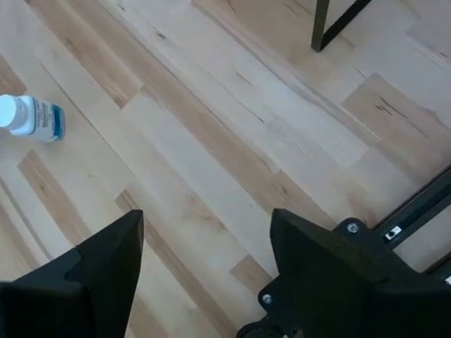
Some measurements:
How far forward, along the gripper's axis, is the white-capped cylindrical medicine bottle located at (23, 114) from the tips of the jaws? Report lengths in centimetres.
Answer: about 26.4 centimetres
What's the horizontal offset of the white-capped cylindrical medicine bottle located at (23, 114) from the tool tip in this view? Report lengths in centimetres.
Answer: left 20.1 centimetres
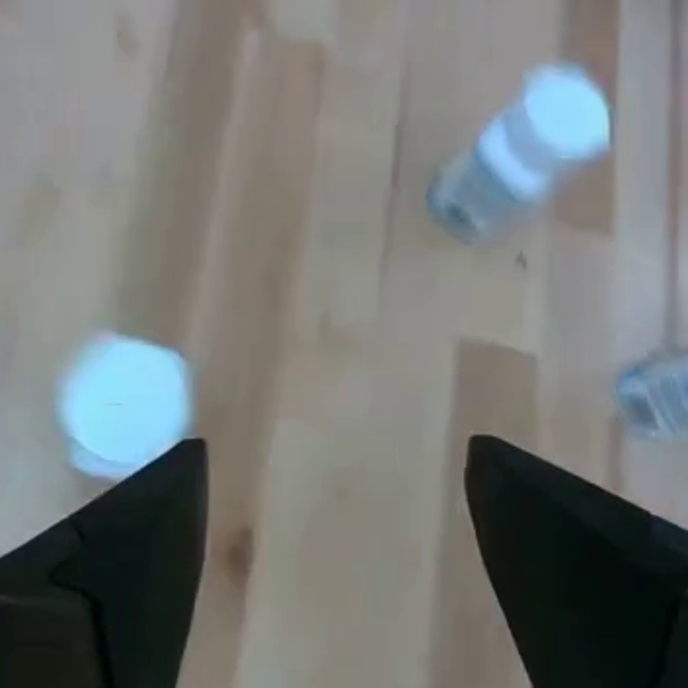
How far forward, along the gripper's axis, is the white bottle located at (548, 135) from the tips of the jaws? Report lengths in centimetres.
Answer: about 17.2 centimetres
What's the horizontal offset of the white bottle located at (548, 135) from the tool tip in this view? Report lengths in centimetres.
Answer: right 9.8 centimetres
